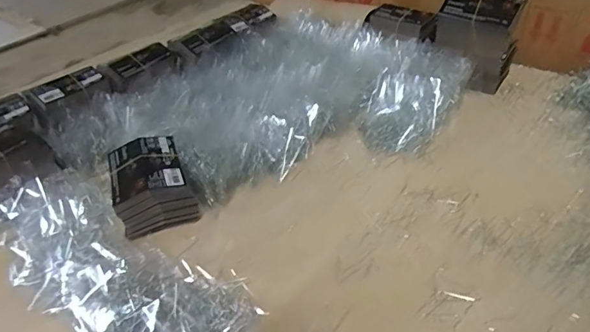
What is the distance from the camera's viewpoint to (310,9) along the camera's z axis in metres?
0.833

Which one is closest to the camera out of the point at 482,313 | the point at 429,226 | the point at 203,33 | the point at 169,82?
the point at 482,313

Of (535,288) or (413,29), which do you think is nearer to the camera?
(535,288)

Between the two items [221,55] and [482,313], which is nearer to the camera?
[482,313]

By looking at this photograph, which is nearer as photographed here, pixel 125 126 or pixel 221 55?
pixel 125 126

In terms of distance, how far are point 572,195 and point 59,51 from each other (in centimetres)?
94.2

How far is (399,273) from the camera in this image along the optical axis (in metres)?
0.441

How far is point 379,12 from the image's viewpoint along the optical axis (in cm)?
75.4

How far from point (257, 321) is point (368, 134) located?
1.003 ft

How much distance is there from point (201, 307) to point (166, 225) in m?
0.123

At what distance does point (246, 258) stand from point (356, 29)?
478mm

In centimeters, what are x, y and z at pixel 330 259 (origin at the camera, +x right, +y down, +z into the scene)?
(3.6, 9.4, 46.0)

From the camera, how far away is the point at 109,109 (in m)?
0.627

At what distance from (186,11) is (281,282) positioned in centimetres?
80.3

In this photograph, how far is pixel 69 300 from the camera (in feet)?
1.367

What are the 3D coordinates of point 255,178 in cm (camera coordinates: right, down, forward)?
(-4.8, 1.5, 54.3)

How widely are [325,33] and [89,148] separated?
1.382ft

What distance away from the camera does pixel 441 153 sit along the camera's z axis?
1.888 ft

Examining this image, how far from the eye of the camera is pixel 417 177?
544 mm

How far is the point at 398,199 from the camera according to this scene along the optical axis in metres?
0.519

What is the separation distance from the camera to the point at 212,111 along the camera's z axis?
59.0 centimetres

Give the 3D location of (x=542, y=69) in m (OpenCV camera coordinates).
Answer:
(0.402, -0.157, 0.733)

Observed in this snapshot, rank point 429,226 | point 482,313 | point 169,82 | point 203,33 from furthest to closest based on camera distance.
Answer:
point 203,33 > point 169,82 > point 429,226 > point 482,313
